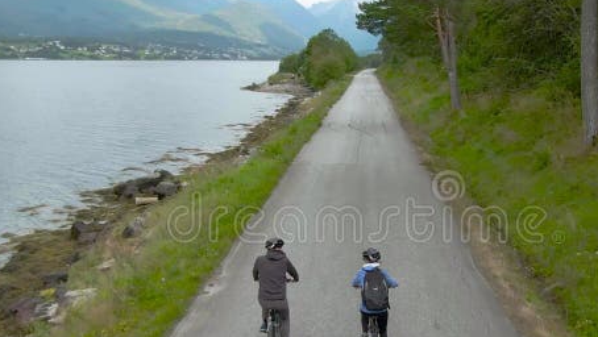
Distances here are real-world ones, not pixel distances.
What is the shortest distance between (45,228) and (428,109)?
2190 centimetres

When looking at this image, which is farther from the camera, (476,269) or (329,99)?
(329,99)

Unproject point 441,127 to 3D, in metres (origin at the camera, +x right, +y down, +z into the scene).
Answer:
(7.36, -2.13, 29.03)

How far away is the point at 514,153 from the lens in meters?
18.1

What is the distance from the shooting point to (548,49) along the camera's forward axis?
21.5m

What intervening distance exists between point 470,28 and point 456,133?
490cm

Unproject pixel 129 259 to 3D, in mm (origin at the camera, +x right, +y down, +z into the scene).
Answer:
(-3972, 2199, 14144)

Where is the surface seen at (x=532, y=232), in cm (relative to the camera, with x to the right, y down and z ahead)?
(523, 142, 1230)

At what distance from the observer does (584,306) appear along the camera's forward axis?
28.5 ft

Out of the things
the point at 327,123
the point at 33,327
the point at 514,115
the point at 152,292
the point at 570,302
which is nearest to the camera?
the point at 570,302

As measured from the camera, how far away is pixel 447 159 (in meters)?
22.4

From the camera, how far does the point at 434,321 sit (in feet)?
30.0

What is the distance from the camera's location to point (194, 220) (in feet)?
50.3

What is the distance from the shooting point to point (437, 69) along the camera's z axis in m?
51.1

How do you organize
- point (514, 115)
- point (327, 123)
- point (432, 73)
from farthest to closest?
point (432, 73), point (327, 123), point (514, 115)

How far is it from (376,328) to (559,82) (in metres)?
15.8

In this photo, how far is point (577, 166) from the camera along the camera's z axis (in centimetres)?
1412

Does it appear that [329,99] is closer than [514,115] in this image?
No

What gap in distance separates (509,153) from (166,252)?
11381mm

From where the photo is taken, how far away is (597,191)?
483 inches

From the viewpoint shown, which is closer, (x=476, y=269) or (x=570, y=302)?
(x=570, y=302)

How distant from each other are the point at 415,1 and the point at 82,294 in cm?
1259

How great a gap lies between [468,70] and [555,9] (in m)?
16.9
